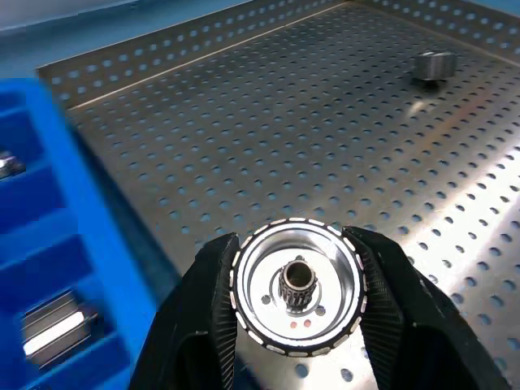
breadth of the metal roller	35 millimetres
distance camera to the metal roller	82 millimetres
